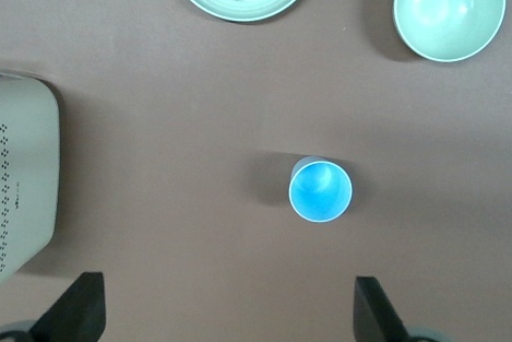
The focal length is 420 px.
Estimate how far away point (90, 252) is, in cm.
62.0
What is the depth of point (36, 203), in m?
0.527
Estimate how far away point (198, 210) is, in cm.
60.9
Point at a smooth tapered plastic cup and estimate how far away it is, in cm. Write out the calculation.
Pixel: (320, 184)
Endpoints: (310, 220), (329, 161)
Size in the image = sqrt((329 - 310)^2 + (220 - 161)^2) = 62 px
Real size: about 8.5 cm
Distance from the camera = focal length * real size / size in the image = 420 * 8.5 / 62 = 57.6 cm
